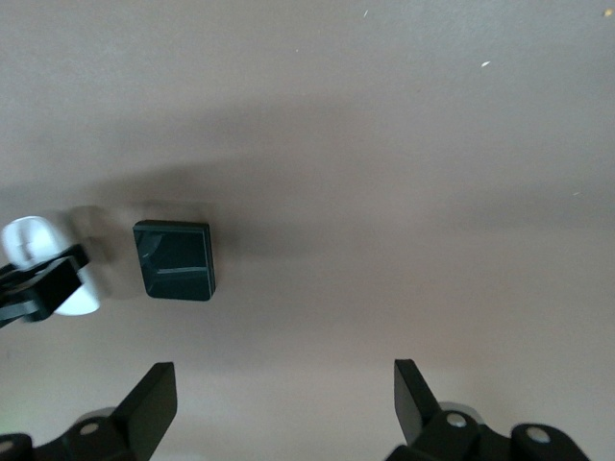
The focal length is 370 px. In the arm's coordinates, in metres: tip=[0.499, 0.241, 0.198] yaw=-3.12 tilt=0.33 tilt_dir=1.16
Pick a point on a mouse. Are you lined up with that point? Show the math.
Mouse: pixel (34, 253)
Where the gripper would land: (325, 210)
Offset right in the picture ~ -0.276 m
Offset up in the picture ~ -0.038 m
Picture right, in the arm's axes = (cos(yaw), sin(yaw)) = (cos(-3.12), sin(-3.12)) = (-1.000, -0.022)
Picture up, in the arm's axes = (-sin(yaw), cos(yaw)) = (0.022, -1.000)
Move = offset right * picture right + offset up * picture up = -0.276 * (-1.000, -0.022) + (-0.038) * (0.022, -1.000) = (0.275, 0.044) m
Goal = tip + move = (0.499, 0.241) + (0.275, 0.044) = (0.774, 0.285) m
Length of the move = sqrt(0.275**2 + 0.044**2) = 0.278 m
Lined up (within 0.02 m)? 0.278 >= 0.02, so no
